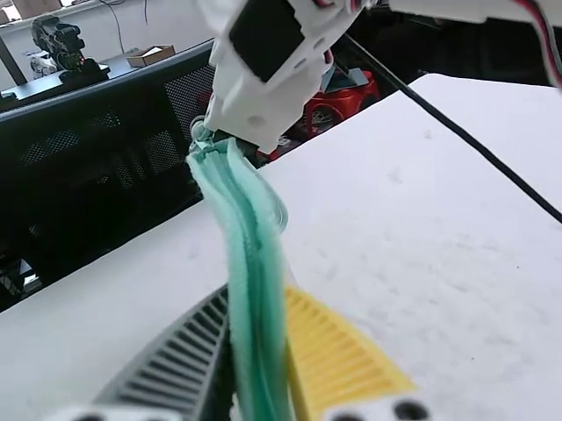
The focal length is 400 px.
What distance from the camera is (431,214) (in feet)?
1.355

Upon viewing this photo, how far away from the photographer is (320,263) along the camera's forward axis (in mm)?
395

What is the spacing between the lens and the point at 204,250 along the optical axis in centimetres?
45.9

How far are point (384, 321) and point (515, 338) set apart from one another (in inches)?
3.67

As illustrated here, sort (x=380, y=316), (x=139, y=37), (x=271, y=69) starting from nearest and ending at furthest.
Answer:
(x=271, y=69) → (x=380, y=316) → (x=139, y=37)

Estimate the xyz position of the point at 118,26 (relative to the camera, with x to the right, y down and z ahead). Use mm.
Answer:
(-792, -904, 1937)

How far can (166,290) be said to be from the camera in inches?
16.53

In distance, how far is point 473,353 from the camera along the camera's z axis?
285 mm

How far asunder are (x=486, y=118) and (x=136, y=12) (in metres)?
1.939

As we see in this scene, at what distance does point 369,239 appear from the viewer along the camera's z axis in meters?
0.406

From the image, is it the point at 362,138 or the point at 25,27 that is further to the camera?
the point at 25,27

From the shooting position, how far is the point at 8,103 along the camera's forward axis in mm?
1038

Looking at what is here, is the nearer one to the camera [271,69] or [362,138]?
[271,69]

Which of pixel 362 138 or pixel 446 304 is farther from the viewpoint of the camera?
pixel 362 138

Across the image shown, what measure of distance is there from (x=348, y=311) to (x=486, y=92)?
0.455 meters

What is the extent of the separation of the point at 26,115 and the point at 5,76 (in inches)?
54.86

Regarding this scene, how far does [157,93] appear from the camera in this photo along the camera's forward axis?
56.4 centimetres

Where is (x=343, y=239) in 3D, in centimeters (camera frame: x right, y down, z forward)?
(6.5, 2.8, 41.6)

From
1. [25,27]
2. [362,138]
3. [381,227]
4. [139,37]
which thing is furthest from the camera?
[139,37]

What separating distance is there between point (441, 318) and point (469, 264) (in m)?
0.066

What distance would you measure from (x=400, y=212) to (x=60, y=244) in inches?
20.60

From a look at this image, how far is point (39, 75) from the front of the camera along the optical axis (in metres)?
1.341

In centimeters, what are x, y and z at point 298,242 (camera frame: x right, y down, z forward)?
(1.8, 3.3, 42.9)
